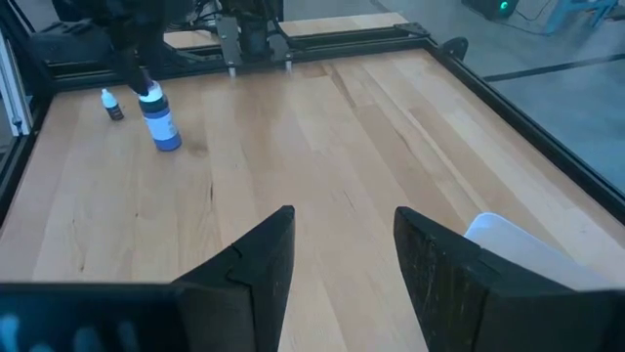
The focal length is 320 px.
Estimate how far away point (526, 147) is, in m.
0.485
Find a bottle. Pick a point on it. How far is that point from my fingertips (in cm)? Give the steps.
Where the fingertips would meet: pixel (342, 228), depth ≈ 10.9 cm
Bottle: pixel (152, 102), depth ≈ 39.1 cm
Ahead = object depth − fingertip depth = 39.1 − 10.9 = 28.2 cm
Right of the fingertips ≈ -20.9 cm
Down from the fingertips ≈ -11.0 cm
Straight-line distance = √(ahead² + right² + down²) = √(28.2² + (-20.9)² + (-11.0)²) = 36.8 cm
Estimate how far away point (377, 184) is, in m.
0.419
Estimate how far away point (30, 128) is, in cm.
46.2
